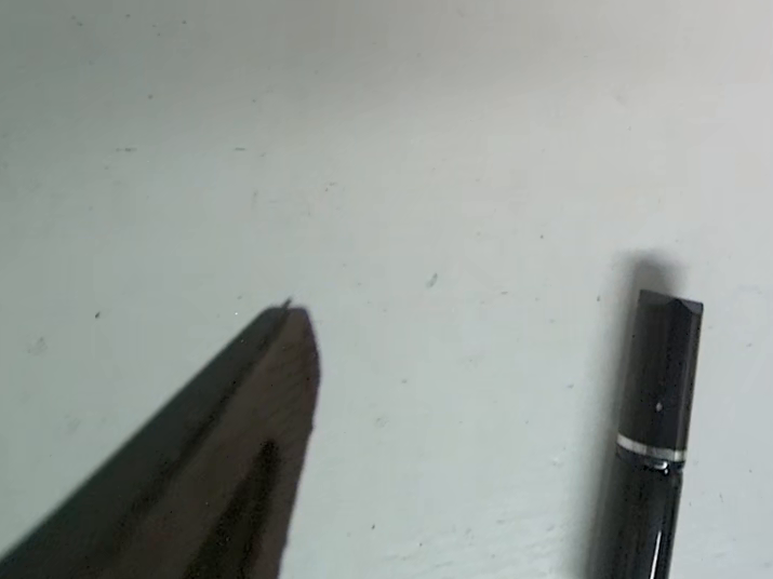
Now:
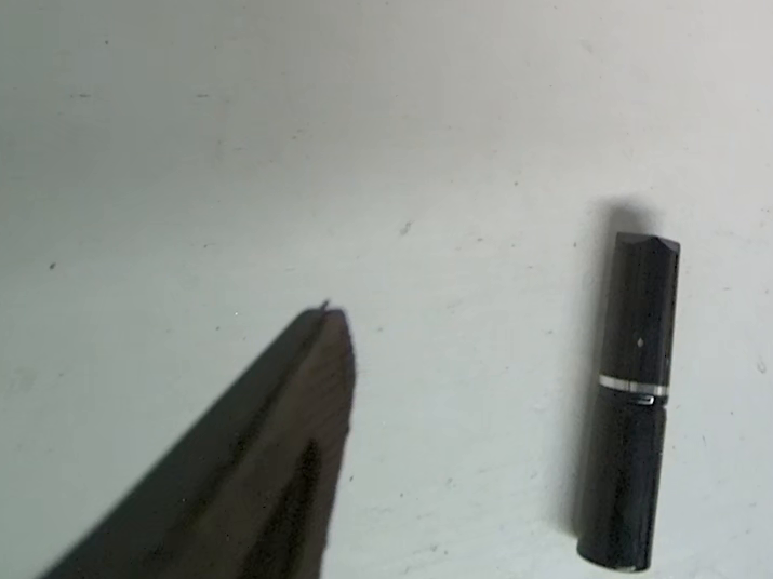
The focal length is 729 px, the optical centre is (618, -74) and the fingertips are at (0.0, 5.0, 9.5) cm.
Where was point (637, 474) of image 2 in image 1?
[651, 537]
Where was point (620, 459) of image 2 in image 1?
[635, 520]
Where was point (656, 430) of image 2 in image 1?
[672, 494]
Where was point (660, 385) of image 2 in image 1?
[676, 449]
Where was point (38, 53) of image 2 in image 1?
[86, 108]
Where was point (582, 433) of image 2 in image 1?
[600, 488]
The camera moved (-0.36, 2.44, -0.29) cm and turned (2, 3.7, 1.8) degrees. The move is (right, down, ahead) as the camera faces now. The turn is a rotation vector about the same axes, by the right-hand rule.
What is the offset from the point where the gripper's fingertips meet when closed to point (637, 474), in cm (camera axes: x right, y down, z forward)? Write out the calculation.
Same point in image 1: (651, 537)
Lens distortion: small
Corrected for the turn = (651, 537) rotated by (-2, -3.7, -1.8) degrees = (624, 580)
Parallax in y = 580 - 474 = 106 px
Pixels from centre = 580 - (-74) = 654 px
Depth = (focal length × move down - pixels from centre × move ahead) / parallax = (729 × 2.44 - 654 × (-0.29)) / 106 = (1778.76 - (-189.66)) / 106 = 1968.42 / 106 = 18.6 cm
Right of the camera ≈ 0.5 cm
Down from the camera ≈ 13.1 cm
Offset = (right, down, depth) - fingertips = (0.5, 13.1, 18.6) - (0.0, 5.0, 9.5) = (0.5, 8.1, 9.1) cm
Would the fingertips close on that exact spot? no
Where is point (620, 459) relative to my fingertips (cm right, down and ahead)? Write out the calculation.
Same point in image 1: (635, 520)
Lens distortion: small
Corrected for the turn = (635, 520) rotated by (-2, -3.7, -1.8) degrees = (607, 563)
Parallax in y = 563 - 459 = 104 px
Pixels from centre = 563 - (-74) = 637 px
Depth = (focal length × move down - pixels from centre × move ahead) / parallax = (729 × 2.44 - 637 × (-0.29)) / 104 = (1778.76 - (-184.73)) / 104 = 1963.49 / 104 = 18.9 cm
Right of the camera ≈ 0.0 cm
Down from the camera ≈ 13.0 cm
Offset = (right, down, depth) - fingertips = (0.0, 13.0, 18.9) - (0.0, 5.0, 9.5) = (0.0, 8.0, 9.4) cm
Would the fingertips close on that exact spot? no
